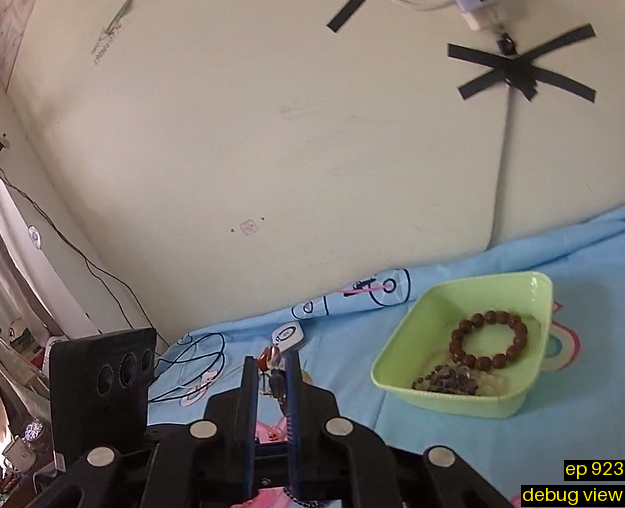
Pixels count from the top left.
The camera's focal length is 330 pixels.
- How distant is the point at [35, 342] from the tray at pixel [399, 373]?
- In the real scene, the tray at pixel [399, 373] and the point at [35, 342] are separated by 188.4 cm, point to point.
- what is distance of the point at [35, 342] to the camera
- Seen from the camera, the point at [35, 342] lies at a depth of 128.5 cm.
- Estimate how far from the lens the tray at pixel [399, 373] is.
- The camera sees the tray at pixel [399, 373] at a depth of 33.3 cm.
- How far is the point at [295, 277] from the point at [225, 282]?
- The direct distance between the point at [295, 277] and the point at [225, 282] works out to 17.4 cm.
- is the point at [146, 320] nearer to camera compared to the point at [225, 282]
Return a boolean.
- false
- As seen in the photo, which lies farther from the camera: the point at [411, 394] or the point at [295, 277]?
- When the point at [411, 394] and the point at [295, 277] are compared by camera distance, the farther is the point at [295, 277].
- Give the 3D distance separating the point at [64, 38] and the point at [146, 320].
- Going straight from the point at [64, 38] to the point at [146, 320] covers 84.3 cm.
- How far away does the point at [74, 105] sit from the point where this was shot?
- The photo places the point at [74, 105] at a depth of 59.3 cm.
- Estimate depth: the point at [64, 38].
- From the viewpoint of this photo, the point at [64, 38] is 49.7 cm away.
